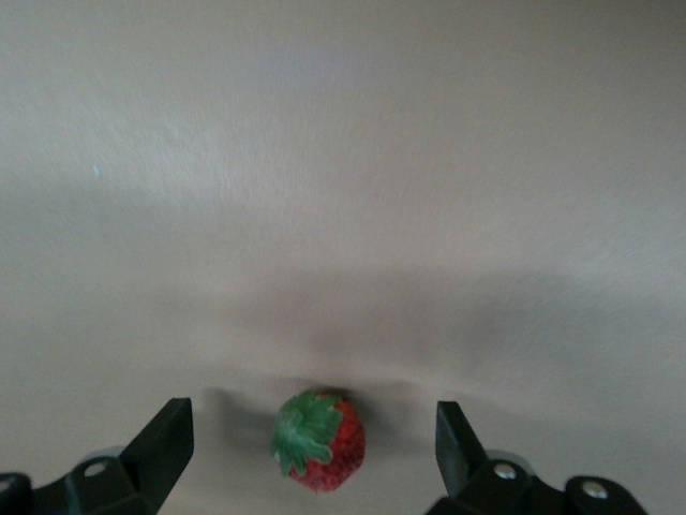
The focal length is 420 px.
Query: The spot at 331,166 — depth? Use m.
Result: Around 0.151 metres.
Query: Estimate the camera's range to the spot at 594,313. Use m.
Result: Around 0.153 metres.
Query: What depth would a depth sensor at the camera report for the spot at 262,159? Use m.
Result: Around 0.151 metres.
